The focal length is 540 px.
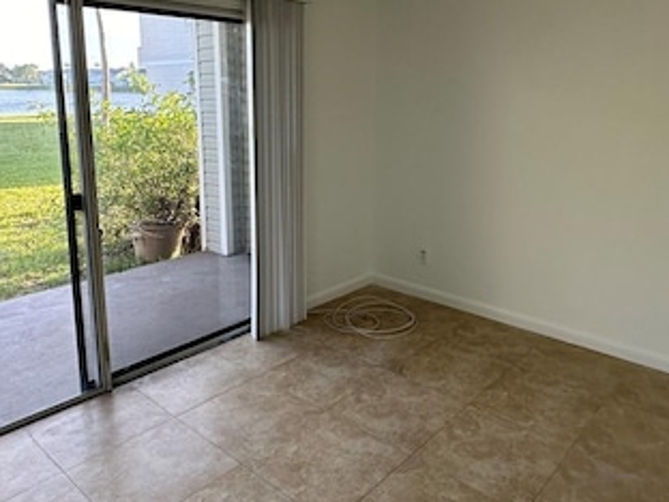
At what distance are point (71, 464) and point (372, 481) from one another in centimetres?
126

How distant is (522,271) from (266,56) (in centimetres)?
212

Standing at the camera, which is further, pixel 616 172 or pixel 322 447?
pixel 616 172

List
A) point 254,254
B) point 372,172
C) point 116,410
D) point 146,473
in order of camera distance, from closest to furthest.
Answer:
point 146,473 < point 116,410 < point 254,254 < point 372,172

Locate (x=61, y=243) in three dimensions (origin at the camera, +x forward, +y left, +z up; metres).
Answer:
(2.76, 1.35, 0.06)

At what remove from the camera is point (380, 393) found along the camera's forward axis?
2.92m

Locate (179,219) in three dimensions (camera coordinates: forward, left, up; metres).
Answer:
(3.29, 0.92, 0.22)

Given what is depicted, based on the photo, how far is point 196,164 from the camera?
327 centimetres

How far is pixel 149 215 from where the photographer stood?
10.2 ft

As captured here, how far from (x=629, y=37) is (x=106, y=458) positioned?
10.8 feet

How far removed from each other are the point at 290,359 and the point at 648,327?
2.07m

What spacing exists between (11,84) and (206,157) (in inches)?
44.4

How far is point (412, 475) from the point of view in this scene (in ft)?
7.67

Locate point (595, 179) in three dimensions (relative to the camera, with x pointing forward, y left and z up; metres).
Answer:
(3.08, -1.54, 0.44)

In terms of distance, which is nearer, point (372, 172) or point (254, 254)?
point (254, 254)

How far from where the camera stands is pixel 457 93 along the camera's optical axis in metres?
3.53

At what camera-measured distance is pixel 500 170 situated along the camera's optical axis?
347 centimetres

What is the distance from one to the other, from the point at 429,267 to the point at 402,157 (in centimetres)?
84

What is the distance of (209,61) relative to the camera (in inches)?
124

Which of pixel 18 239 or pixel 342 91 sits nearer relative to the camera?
pixel 18 239

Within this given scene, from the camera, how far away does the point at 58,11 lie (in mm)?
2401

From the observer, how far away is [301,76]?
10.8 ft

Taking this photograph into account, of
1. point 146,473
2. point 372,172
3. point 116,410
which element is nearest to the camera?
point 146,473
